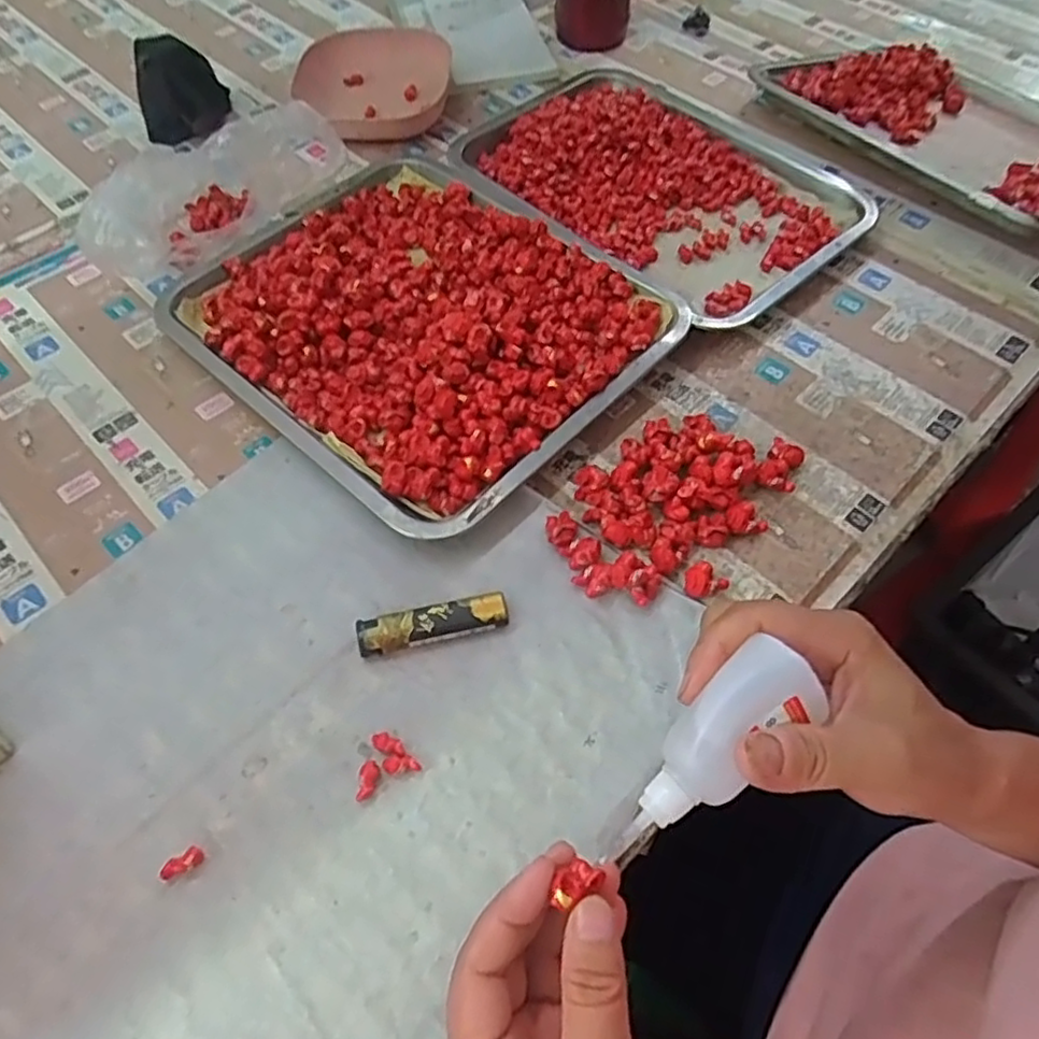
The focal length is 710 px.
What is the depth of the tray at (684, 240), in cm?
58.3
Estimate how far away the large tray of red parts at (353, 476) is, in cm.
49.8
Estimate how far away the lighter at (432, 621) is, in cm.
38.2
